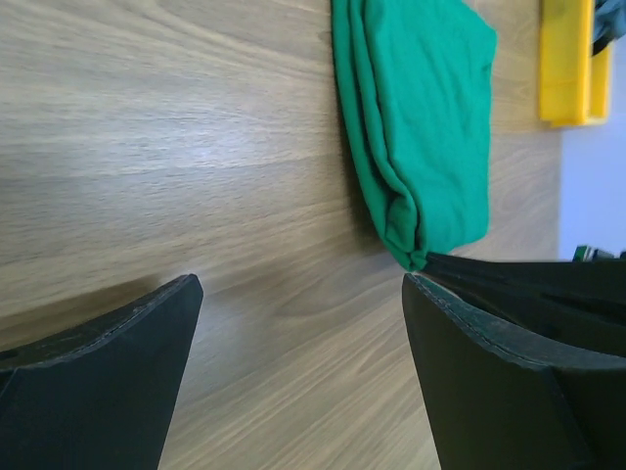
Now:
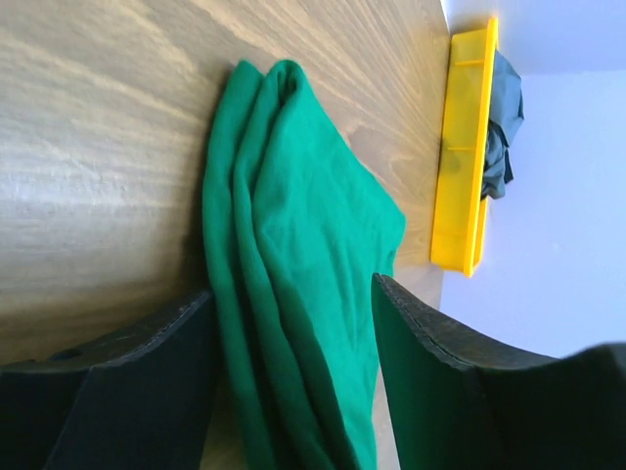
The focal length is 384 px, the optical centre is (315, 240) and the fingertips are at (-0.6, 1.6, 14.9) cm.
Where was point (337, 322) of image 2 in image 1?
[437, 111]
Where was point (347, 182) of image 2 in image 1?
[433, 2]
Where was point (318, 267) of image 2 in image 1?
[416, 67]
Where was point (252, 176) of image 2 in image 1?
[362, 5]
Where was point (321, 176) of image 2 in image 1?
[411, 2]
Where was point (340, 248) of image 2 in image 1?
[435, 54]
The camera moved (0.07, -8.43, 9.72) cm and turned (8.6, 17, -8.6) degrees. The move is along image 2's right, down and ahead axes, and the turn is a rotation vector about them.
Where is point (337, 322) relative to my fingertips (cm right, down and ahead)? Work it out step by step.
Same point in image 1: (437, 111)
Lens distortion: small
With the camera's turn undone = (437, 111) rotated by (-8.6, -17, 8.6) degrees = (329, 187)
Shift in y = 187 - 322 = -135 px
Pixels from centre = 187 - 240 = -53 px
Depth = (focal length · move down - pixels from centre · move ahead) / shift = (384 · (-8.43) - (-53) · 9.72) / (-135) = (-3237.12 - (-515.16)) / (-135) = -2721.96 / (-135) = 20.2 cm
Right of the camera = (x - centre x) · depth / focal length = (337 - 315) · 20.2 / 384 = 1.2 cm
Down from the camera = (y - centre y) · depth / focal length = (322 - 240) · 20.2 / 384 = 4.3 cm
From the fingertips = (right, down, depth) - fingertips = (1.2, 4.3, 20.2) - (-0.6, 1.6, 14.9) = (1.8, 2.7, 5.3) cm
Between the fingers? no
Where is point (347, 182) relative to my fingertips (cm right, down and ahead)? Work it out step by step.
Same point in image 1: (433, 2)
Lens distortion: small
With the camera's turn undone = (433, 2) rotated by (-8.6, -17, 8.6) degrees = (337, 95)
Shift in y = 95 - 182 = -87 px
Pixels from centre = 95 - 240 = -145 px
Depth = (focal length · move down - pixels from centre · move ahead) / shift = (384 · (-8.43) - (-145) · 9.72) / (-87) = (-3237.12 - (-1409.4)) / (-87) = -1827.72 / (-87) = 21.0 cm
Right of the camera = (x - centre x) · depth / focal length = (347 - 315) · 21.0 / 384 = 1.8 cm
Down from the camera = (y - centre y) · depth / focal length = (182 - 240) · 21.0 / 384 = -3.2 cm
From the fingertips = (right, down, depth) - fingertips = (1.8, -3.2, 21.0) - (-0.6, 1.6, 14.9) = (2.4, -4.8, 6.1) cm
Between the fingers? no
